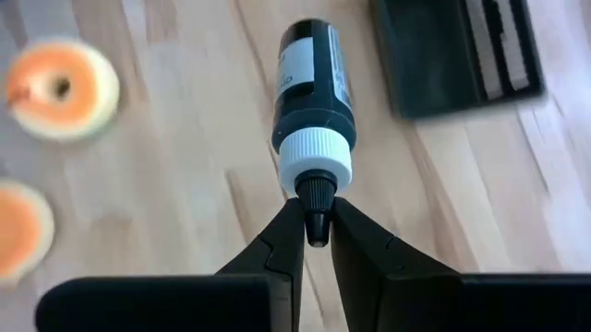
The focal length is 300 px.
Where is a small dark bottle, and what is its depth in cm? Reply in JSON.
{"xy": [315, 135], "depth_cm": 10.8}
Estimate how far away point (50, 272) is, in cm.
25.1
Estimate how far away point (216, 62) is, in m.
0.27
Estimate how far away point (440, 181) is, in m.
0.27
